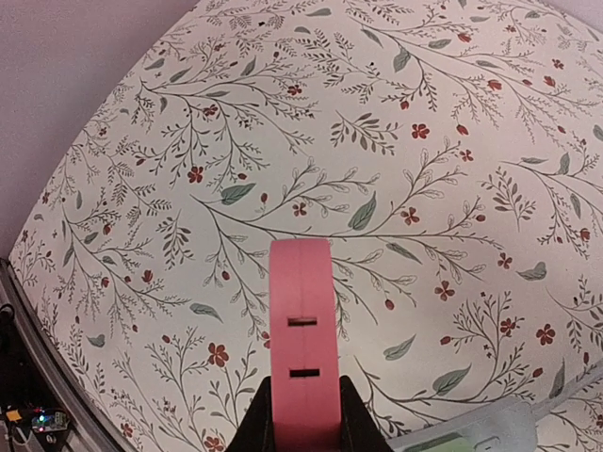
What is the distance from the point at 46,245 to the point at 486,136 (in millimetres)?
496

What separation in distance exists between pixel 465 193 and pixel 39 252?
18.68 inches

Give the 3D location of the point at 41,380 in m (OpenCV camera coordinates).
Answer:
(-0.301, 0.180, 0.254)

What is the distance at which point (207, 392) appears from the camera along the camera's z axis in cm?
22.4

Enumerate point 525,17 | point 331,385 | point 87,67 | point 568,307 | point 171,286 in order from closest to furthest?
point 331,385 → point 568,307 → point 171,286 → point 525,17 → point 87,67

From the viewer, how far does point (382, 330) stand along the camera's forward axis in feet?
0.708

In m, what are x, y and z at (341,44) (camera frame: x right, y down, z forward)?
(0.042, -0.195, 0.310)

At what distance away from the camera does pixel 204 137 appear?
30.3 cm

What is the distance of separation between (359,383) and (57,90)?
51.3 centimetres

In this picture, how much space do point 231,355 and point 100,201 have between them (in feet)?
0.745

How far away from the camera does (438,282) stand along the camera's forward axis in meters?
0.218

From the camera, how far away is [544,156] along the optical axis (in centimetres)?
22.7

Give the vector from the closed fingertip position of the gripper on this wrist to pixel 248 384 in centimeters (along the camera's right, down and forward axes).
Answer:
(-4.2, 6.9, 12.8)

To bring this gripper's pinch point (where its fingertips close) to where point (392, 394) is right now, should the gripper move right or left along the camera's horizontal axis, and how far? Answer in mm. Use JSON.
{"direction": "right", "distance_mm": 62}

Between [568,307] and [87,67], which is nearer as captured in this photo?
[568,307]

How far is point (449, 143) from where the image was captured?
0.819 feet

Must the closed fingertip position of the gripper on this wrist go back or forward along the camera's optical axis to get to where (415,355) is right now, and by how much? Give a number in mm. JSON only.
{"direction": "forward", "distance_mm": 112}

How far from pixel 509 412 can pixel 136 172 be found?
398 mm

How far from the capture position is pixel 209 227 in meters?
0.269

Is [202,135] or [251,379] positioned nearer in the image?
[251,379]

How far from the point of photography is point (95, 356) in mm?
252

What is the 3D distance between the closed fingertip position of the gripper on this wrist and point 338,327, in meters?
0.134

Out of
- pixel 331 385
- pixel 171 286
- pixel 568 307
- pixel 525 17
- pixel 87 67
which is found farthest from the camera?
pixel 87 67

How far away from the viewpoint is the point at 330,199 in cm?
25.5

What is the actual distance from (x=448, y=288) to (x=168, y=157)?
0.932 feet

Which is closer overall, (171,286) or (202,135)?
(171,286)

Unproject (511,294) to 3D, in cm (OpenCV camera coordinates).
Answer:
(15.6, 5.2, 20.2)
